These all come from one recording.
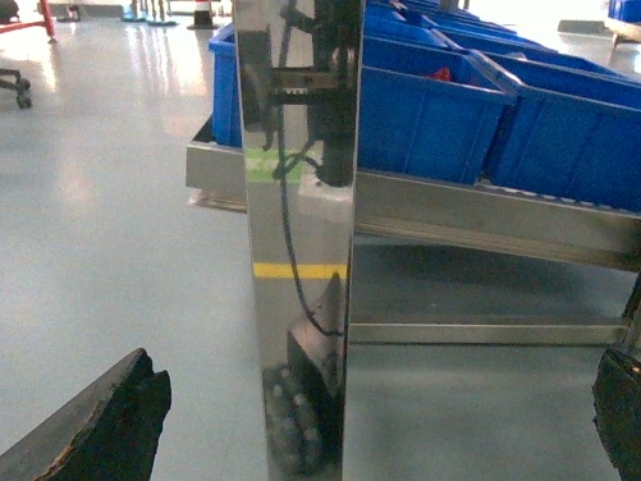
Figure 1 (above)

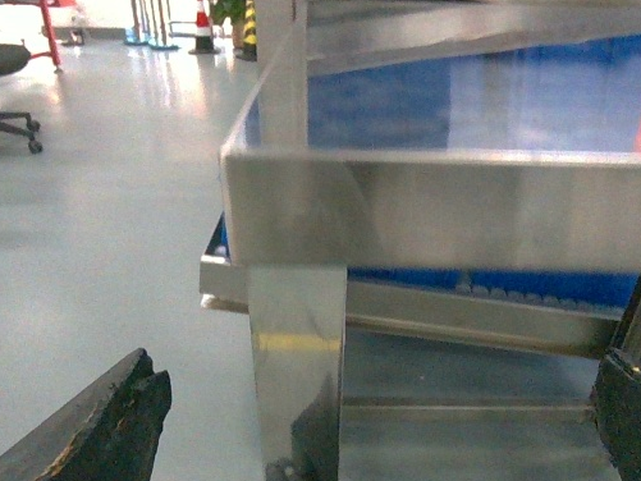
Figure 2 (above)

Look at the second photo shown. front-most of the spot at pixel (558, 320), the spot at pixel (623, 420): the spot at pixel (623, 420)
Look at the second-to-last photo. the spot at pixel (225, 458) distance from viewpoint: 29.2 inches
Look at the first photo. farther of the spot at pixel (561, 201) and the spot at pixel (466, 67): the spot at pixel (466, 67)
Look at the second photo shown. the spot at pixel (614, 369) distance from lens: 3.6 inches
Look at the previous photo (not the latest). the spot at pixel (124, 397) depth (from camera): 3.3 inches
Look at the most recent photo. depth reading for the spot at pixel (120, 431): 3.2 inches
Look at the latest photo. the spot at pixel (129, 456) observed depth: 3.3 inches
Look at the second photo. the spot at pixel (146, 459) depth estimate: 3.6 inches
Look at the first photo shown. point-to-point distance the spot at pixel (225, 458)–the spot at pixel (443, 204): 20.4 inches
